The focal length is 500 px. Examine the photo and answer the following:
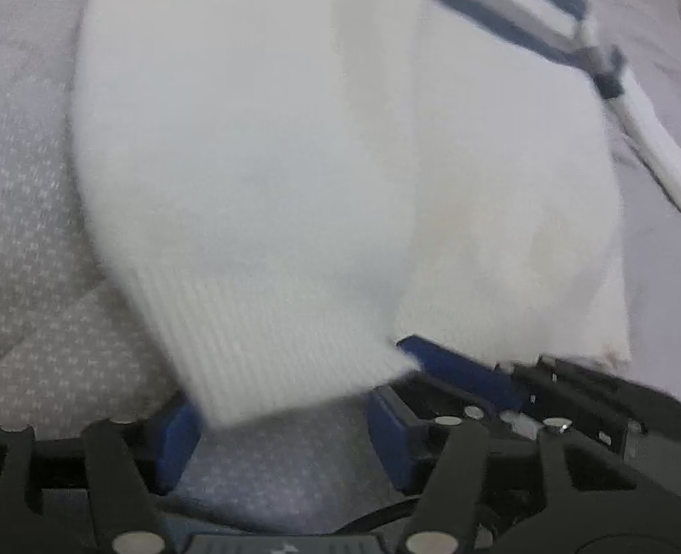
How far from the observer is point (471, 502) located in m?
0.071

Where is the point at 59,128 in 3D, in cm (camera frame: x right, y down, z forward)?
(-11.8, -6.4, 18.2)

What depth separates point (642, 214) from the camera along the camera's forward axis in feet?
1.615

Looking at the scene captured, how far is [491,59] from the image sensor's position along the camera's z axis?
13.75 inches

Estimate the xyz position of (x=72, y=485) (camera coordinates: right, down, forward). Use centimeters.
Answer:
(-5.1, 4.1, 8.1)

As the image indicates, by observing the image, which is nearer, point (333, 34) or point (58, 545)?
point (58, 545)

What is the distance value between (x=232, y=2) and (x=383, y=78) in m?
0.094

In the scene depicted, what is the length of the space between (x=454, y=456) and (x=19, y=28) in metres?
0.261

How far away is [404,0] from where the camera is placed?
287mm

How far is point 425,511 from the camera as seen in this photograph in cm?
6.9

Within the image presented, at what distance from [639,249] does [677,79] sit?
595 millimetres

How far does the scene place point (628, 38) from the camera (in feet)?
2.225

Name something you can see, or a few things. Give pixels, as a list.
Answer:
- blurred sweater [288,143]

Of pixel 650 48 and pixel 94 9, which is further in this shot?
pixel 650 48

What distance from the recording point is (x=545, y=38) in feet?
1.302

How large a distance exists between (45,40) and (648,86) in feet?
2.704

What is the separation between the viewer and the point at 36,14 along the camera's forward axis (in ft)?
0.642

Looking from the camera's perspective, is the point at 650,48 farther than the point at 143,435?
Yes
